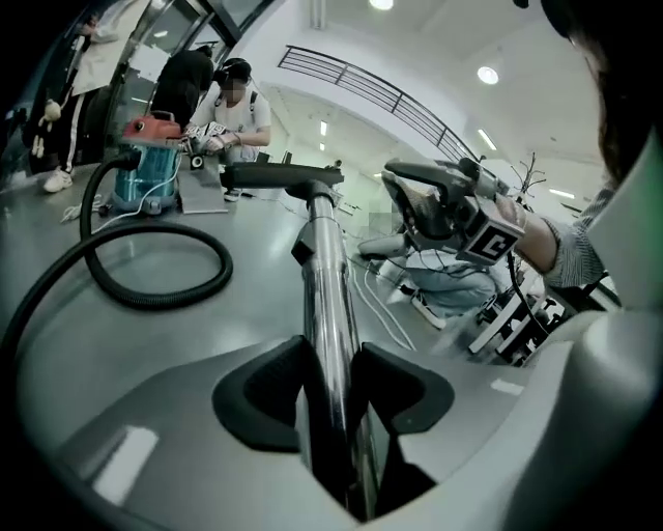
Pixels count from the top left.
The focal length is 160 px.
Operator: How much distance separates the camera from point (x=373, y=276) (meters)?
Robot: 1.013 m.
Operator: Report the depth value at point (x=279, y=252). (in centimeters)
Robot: 74.1 cm.
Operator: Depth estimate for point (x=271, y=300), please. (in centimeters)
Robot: 46.5 cm.
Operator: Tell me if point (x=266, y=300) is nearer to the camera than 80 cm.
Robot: Yes.
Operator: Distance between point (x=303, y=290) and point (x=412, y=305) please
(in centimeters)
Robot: 70.1 cm.
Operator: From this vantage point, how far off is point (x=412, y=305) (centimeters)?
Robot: 88.0 cm.
